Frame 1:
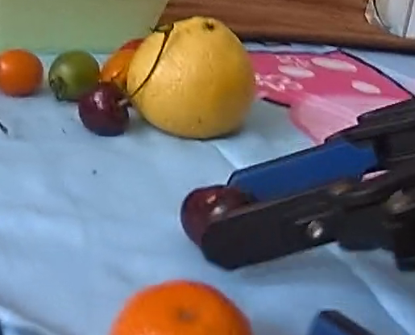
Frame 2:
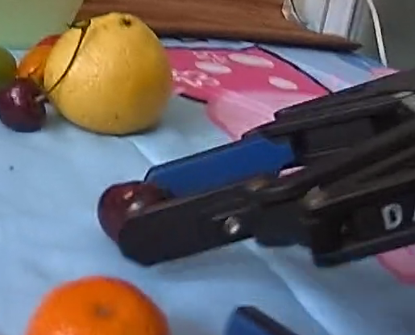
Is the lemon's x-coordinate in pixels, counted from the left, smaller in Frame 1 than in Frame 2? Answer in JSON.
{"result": "no"}
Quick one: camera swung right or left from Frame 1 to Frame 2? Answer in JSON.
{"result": "right"}
